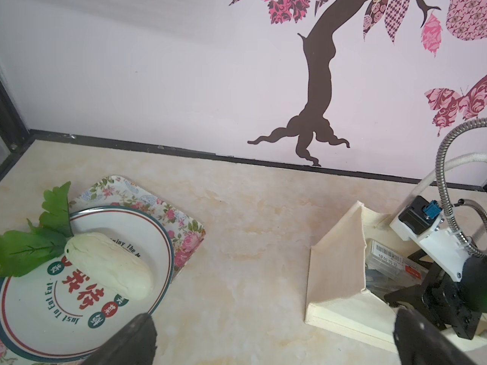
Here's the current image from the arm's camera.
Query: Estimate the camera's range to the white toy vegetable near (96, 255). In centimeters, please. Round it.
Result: About 32 cm from the camera.
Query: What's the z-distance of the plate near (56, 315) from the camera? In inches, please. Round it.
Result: Close to 12 in.
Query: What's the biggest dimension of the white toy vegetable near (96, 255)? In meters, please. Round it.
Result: around 0.13 m
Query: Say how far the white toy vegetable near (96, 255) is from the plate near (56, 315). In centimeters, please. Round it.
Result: That's roughly 8 cm.
